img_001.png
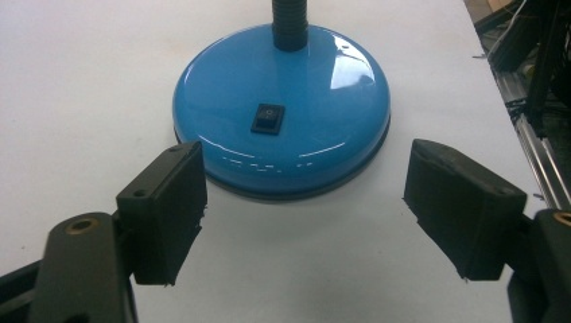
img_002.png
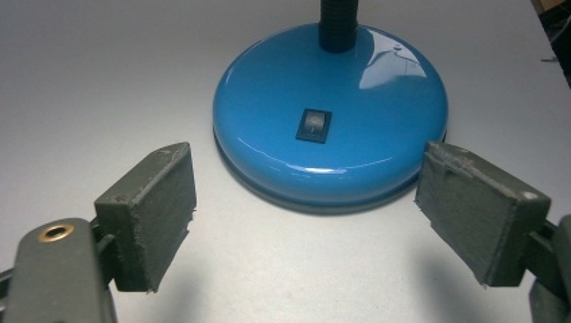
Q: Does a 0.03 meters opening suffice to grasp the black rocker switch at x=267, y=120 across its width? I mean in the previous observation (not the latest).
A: yes
